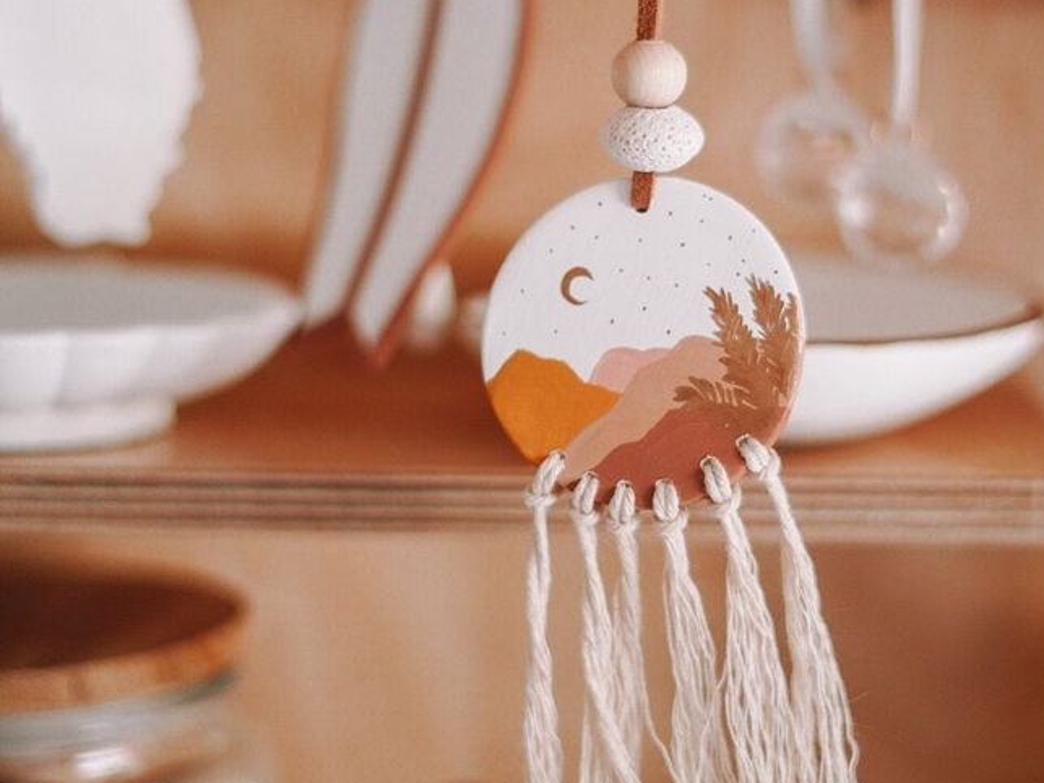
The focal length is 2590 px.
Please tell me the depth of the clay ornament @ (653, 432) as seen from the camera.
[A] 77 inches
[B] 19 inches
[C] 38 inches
B
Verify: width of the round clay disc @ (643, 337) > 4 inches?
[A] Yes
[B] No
B
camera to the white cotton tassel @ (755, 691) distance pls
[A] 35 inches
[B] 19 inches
B
